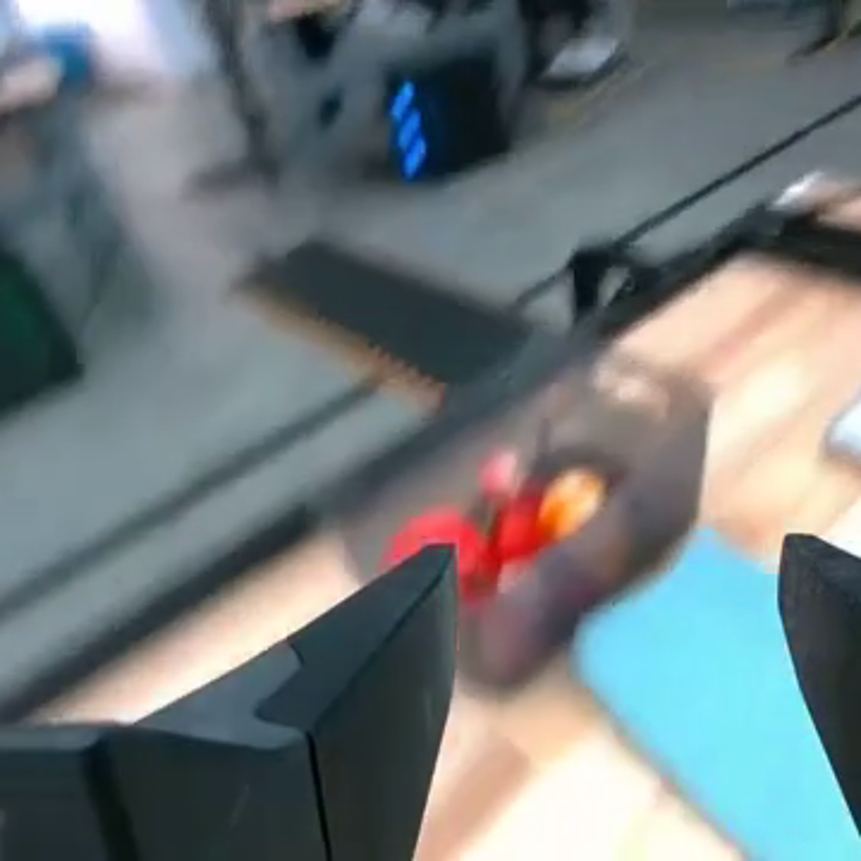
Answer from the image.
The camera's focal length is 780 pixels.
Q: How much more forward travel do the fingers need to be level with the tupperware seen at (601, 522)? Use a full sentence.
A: Ignoring sideways offset, the tupperware seen at (601, 522) is ahead of the fingertips along the gripper's pointing direction by 245 mm.
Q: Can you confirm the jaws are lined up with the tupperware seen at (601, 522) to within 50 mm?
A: no
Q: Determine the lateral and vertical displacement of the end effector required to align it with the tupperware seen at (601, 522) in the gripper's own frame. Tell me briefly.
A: Go 17 mm to the right and 112 mm down.
